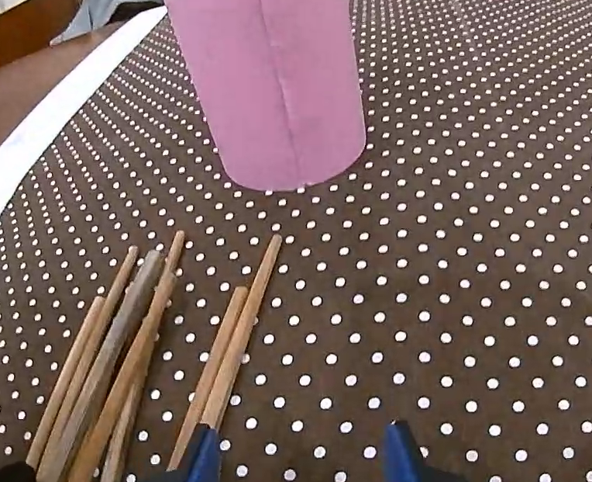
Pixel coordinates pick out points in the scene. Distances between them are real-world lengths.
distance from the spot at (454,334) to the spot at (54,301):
0.188 metres.
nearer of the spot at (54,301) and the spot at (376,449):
The spot at (376,449).
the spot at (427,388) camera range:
0.153 metres.
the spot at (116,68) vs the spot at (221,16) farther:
The spot at (116,68).
